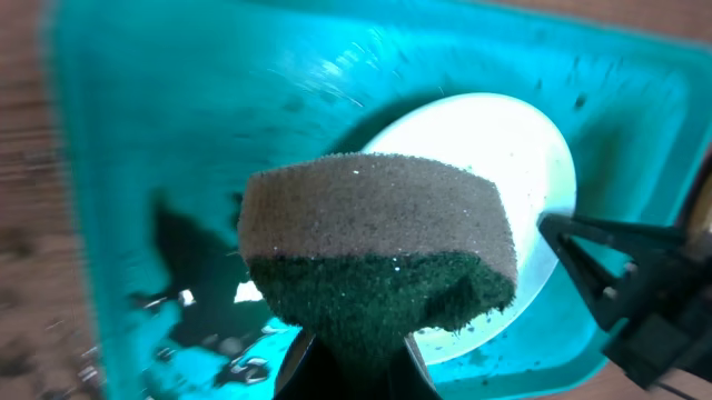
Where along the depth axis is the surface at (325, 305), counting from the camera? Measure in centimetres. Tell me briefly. The estimated depth of the surface at (325, 305) from the camera is 6.4 centimetres.
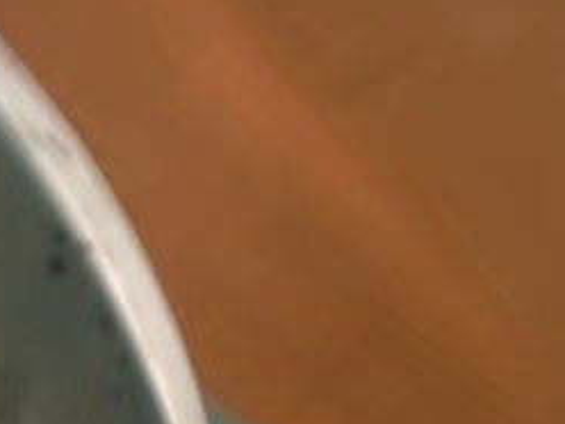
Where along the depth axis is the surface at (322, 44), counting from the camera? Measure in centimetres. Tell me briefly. The estimated depth of the surface at (322, 44) from the camera is 47.4 centimetres.
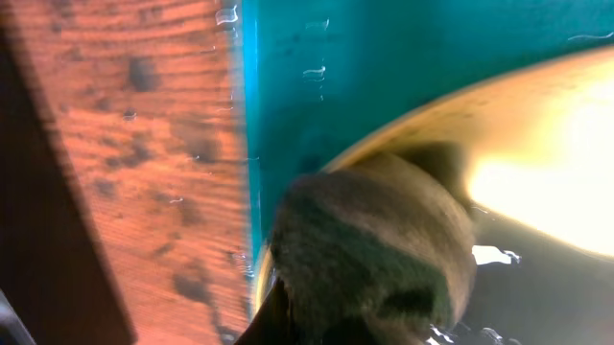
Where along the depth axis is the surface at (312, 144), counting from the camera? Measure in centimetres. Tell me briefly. The estimated depth of the surface at (312, 144) from the camera is 9.6 centimetres.
